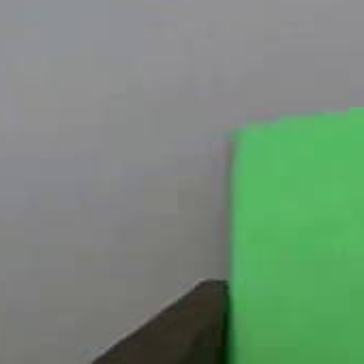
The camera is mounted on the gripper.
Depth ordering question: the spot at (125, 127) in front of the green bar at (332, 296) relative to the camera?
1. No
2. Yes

1

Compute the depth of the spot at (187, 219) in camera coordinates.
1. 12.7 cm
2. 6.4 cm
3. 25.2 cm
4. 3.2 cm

1

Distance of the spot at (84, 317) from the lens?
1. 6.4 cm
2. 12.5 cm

2

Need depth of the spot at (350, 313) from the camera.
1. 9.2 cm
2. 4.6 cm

1

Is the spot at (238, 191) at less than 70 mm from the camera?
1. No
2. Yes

1

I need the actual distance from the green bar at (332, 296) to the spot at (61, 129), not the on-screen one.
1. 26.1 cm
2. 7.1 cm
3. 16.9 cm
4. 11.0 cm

2

